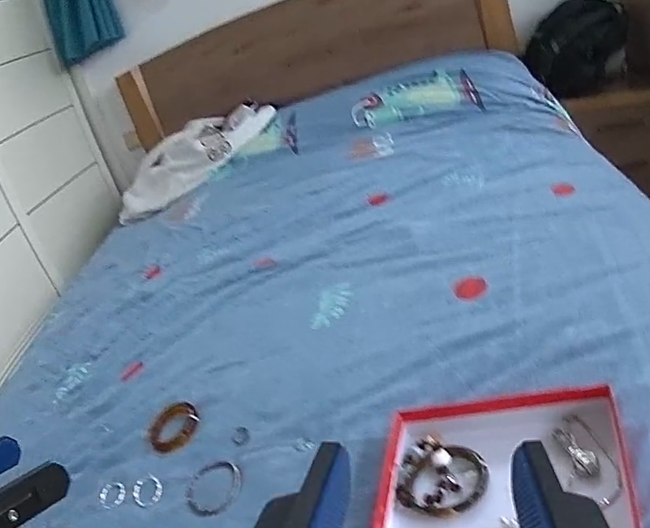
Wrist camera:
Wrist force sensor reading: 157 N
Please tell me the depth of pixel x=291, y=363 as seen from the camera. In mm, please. 637
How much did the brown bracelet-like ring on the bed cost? The photo does not show the price of that item, so I cannot tell.
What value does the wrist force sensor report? The wrist force sensor reports 157 N.
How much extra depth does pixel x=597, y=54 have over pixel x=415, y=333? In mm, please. 787
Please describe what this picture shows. The picture shows a bed with a patterned blue cover, on which lie several pieces of jewellery and a red-edged box holding more of them, with parts of a gripper visible along the lower edge.
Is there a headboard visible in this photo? Yes, a headboard is visible.
